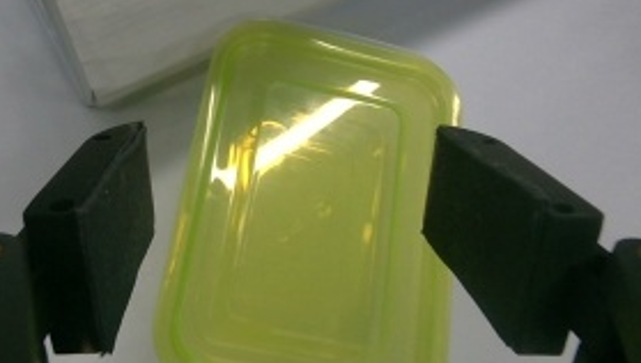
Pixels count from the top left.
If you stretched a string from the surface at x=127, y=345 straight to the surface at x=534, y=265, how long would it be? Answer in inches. 7.1 in
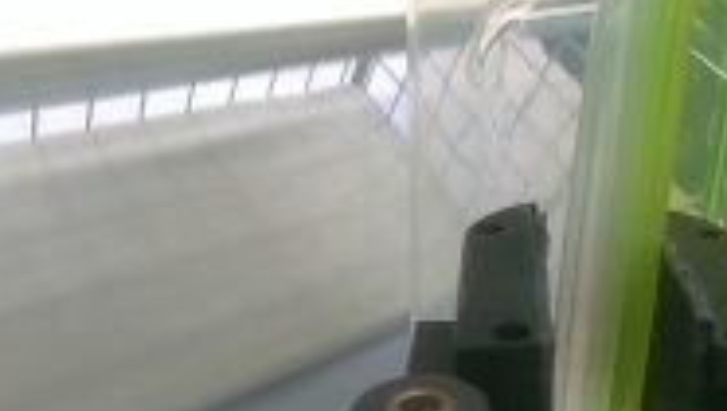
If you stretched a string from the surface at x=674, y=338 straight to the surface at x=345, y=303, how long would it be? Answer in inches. 13.2 in
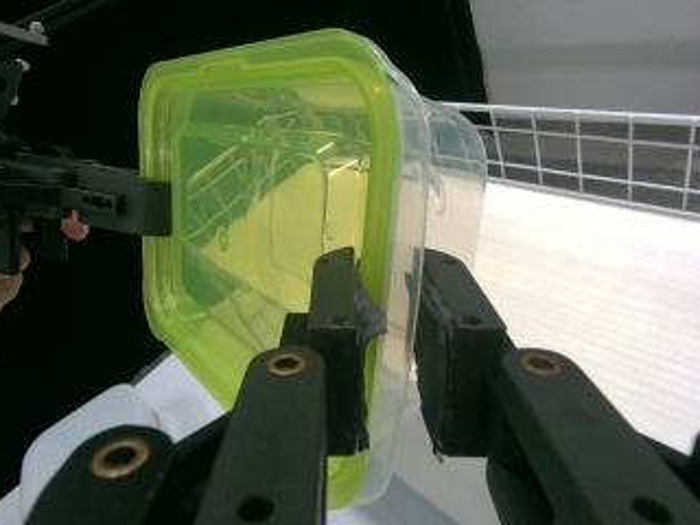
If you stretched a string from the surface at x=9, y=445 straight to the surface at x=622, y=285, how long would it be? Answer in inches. 50.5 in
